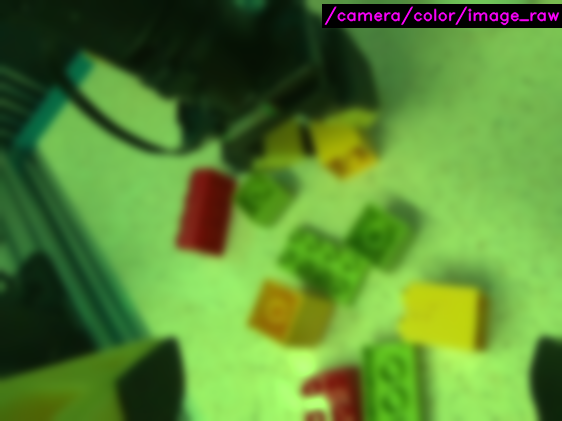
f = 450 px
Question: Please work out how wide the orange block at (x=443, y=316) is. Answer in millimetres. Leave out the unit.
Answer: 31

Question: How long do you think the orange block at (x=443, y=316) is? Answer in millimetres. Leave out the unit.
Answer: 46

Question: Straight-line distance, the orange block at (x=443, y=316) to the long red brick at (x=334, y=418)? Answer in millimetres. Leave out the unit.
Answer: 86

